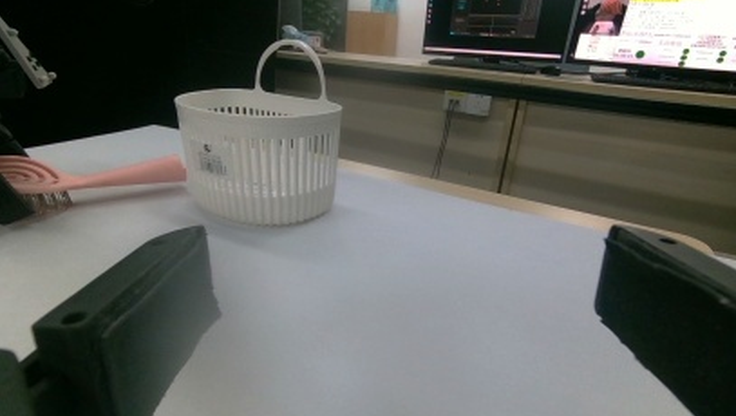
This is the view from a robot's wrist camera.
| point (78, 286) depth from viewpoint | 10.2 inches |
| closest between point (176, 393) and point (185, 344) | point (185, 344) |
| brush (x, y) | (94, 176) |
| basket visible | yes |
